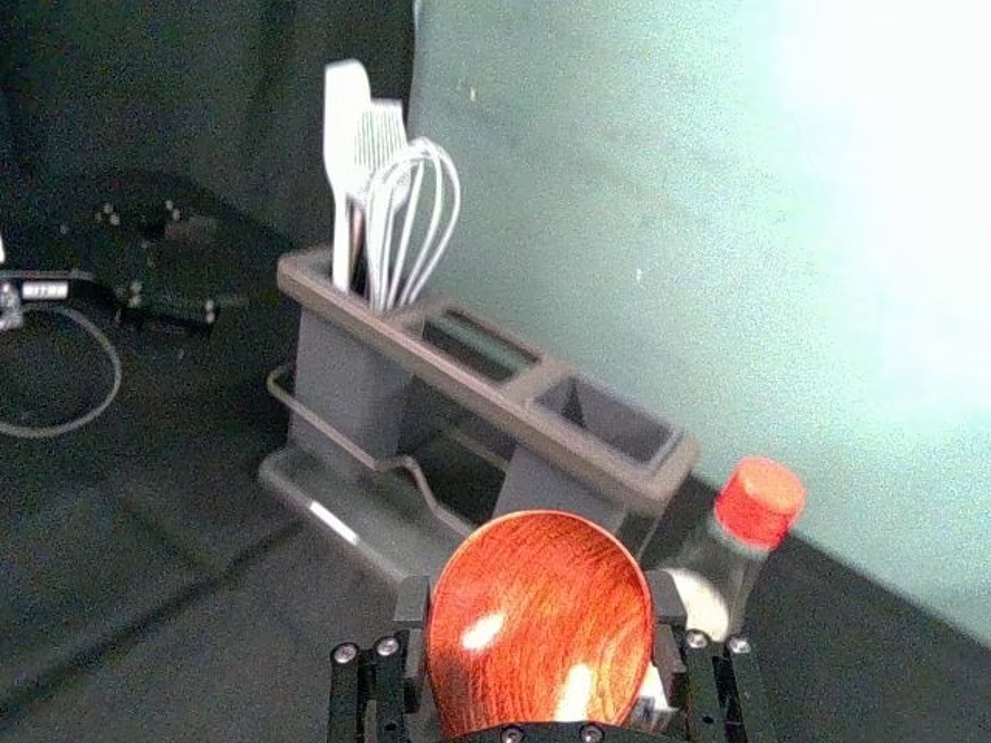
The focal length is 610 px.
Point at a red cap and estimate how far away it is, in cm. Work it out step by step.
Pixel: (762, 499)
Edges: (739, 537), (781, 466)
Span in pixels = √((781 - 739)² + (537 - 466)²) = 82 px
Real span ≈ 3.6 cm
Depth = focal length × real span / span in pixels = 610 × 3.6 / 82 = 26.8 cm
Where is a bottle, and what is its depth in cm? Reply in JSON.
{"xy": [717, 564], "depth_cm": 26.7}
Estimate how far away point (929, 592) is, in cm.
74.4
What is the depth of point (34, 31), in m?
0.636
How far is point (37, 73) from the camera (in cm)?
65.5
